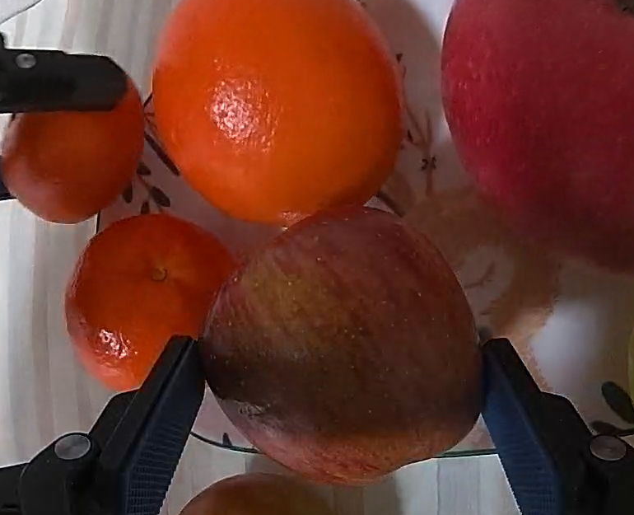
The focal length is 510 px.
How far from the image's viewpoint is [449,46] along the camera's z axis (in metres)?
0.117

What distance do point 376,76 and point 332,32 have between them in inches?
0.67

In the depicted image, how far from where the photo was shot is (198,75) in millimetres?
126

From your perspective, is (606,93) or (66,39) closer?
(606,93)

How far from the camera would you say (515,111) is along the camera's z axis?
0.097 m

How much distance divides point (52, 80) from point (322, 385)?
115 millimetres

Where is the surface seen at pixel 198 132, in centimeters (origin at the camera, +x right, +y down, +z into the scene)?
(-3.1, -3.3, 13.0)

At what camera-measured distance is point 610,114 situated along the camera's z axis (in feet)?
0.274

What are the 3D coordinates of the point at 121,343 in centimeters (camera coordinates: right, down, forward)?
(-6.0, 2.7, 14.9)

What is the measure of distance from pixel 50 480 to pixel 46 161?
111 mm

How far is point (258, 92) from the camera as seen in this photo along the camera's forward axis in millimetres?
122

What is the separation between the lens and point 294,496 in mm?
155

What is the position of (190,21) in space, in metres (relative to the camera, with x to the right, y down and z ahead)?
(-0.036, -0.065, 0.129)

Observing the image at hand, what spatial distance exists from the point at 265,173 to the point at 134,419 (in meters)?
0.071

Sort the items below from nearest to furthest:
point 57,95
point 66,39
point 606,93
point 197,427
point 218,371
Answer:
point 606,93 < point 218,371 < point 57,95 < point 197,427 < point 66,39

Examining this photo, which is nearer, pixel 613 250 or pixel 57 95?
pixel 613 250

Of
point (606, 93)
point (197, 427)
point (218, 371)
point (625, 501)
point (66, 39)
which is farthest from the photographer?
point (66, 39)

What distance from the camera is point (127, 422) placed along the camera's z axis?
0.282 feet

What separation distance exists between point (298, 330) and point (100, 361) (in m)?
0.087

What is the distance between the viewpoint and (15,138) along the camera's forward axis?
145 mm

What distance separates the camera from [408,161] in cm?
17.4

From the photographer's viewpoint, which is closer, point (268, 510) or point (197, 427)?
point (268, 510)
